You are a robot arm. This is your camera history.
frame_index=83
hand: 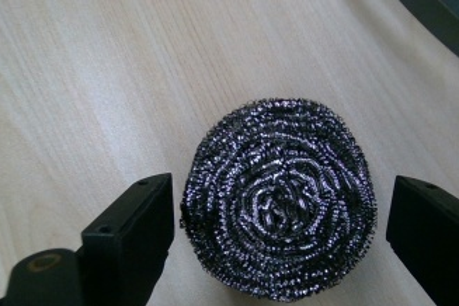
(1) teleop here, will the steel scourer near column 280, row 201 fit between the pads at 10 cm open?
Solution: yep
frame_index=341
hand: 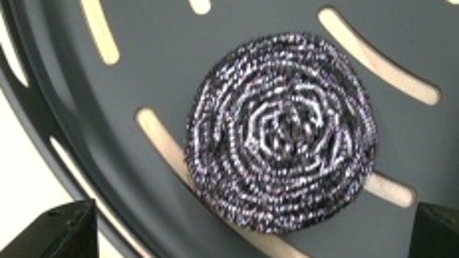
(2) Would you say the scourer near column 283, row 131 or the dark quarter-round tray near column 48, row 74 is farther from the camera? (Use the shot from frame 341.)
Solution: the dark quarter-round tray
